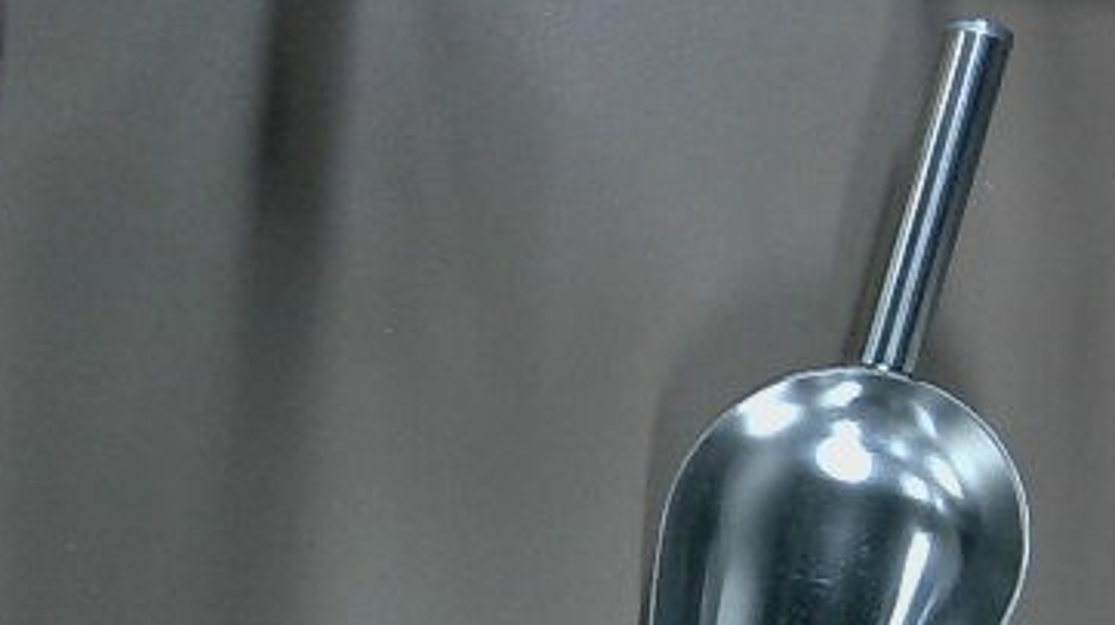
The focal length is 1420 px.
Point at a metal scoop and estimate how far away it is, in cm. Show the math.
Position in the image: (842, 555)
Opposite edges: (751, 395), (1028, 523)
Apparent span = sqrt((1028 - 751)^2 + (523 - 395)^2) = 305 px
Physical span: about 8.1 cm
Depth = focal length * physical span / apparent span = 1420 * 8.1 / 305 = 37.7 cm
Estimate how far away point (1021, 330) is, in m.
0.421
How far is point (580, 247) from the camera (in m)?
0.419
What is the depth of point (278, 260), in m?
0.417
